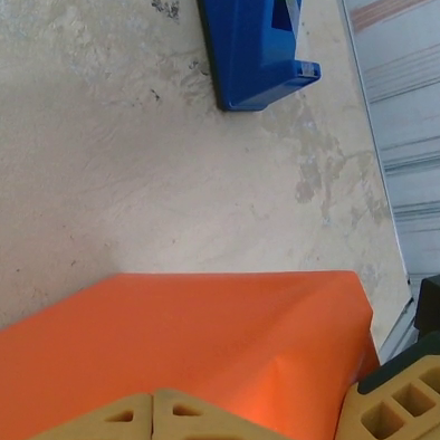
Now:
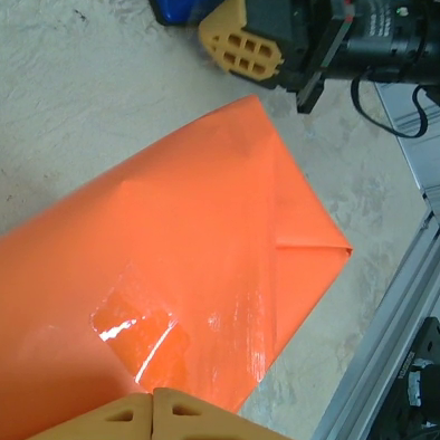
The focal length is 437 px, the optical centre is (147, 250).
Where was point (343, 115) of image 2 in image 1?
[354, 204]
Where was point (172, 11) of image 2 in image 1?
[233, 99]
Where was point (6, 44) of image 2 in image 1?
[91, 117]
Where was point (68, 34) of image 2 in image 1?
[143, 111]
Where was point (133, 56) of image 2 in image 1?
[193, 136]
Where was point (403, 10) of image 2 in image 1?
moved
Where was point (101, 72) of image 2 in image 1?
[164, 149]
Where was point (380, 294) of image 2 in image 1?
hidden
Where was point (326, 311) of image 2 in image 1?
hidden
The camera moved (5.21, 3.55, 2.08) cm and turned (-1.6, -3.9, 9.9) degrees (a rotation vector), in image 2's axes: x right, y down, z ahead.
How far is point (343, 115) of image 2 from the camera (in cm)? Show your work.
In image 1: (354, 204)
Lens distortion: small
Corrected for the turn = (354, 204) rotated by (1.6, 3.9, -9.9) degrees = (380, 151)
Parallax in x = 380 - 343 = 37 px
Pixels from centre = 380 - 147 = 233 px
Depth = (focal length × move right - pixels from centre × move ahead) / parallax = (437 × 5.21 - 233 × 2.08) / 37 = (2276.77 - 484.64) / 37 = 1792.13 / 37 = 48.4 cm
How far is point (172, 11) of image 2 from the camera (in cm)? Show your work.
In image 1: (233, 99)
Lens distortion: small
Corrected for the turn = (233, 99) rotated by (1.6, 3.9, -9.9) degrees = (236, 68)
Parallax in x = 236 - 172 = 64 px
Pixels from centre = 236 - 147 = 89 px
Depth = (focal length × move right - pixels from centre × move ahead) / parallax = (437 × 5.21 - 89 × 2.08) / 64 = (2276.77 - 185.12) / 64 = 2091.65 / 64 = 32.7 cm
